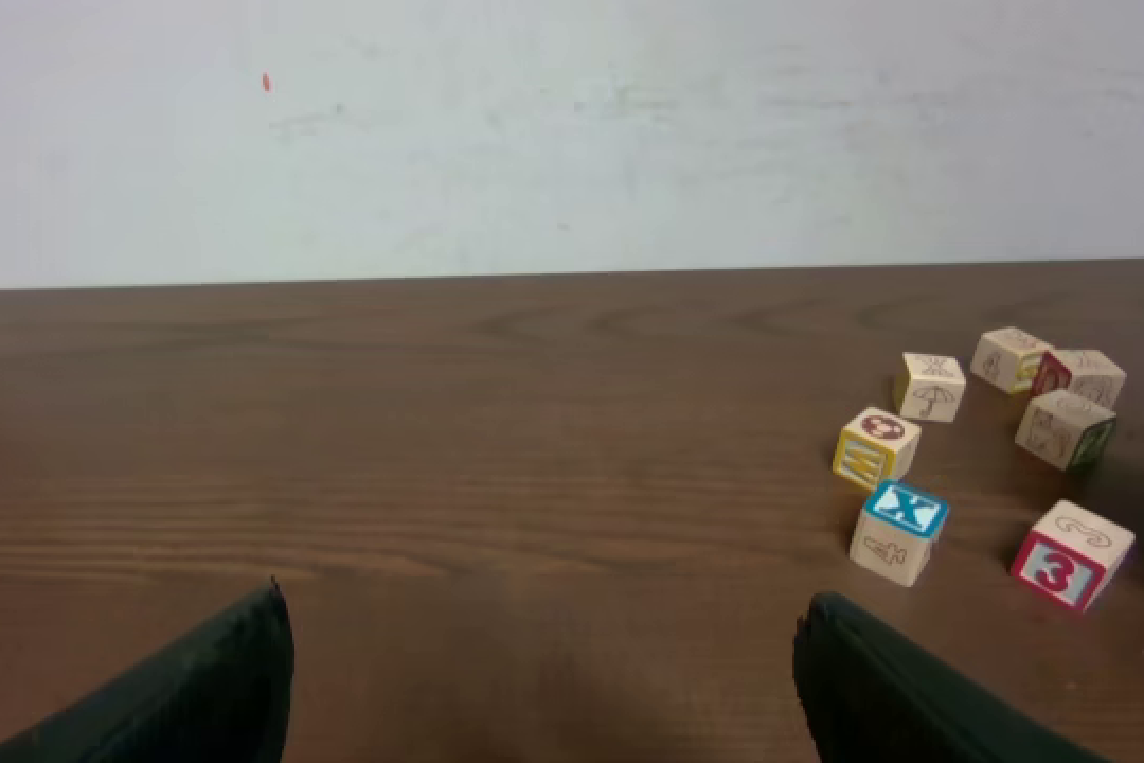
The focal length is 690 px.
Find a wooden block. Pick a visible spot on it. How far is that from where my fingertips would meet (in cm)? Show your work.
Where the fingertips would meet: pixel (538, 626), depth ≈ 9.5 cm
Wooden block: pixel (928, 388), depth ≈ 39.6 cm
Ahead = object depth - fingertip depth = 39.6 - 9.5 = 30.1 cm
Right of the fingertips ≈ 22.3 cm
Down from the fingertips ≈ -3.0 cm
Distance = √(ahead² + right² + down²) = √(30.1² + 22.3² + (-3.0)²) = 37.6 cm
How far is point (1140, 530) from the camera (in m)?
0.33
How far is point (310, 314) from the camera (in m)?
0.55
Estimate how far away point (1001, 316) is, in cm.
52.1
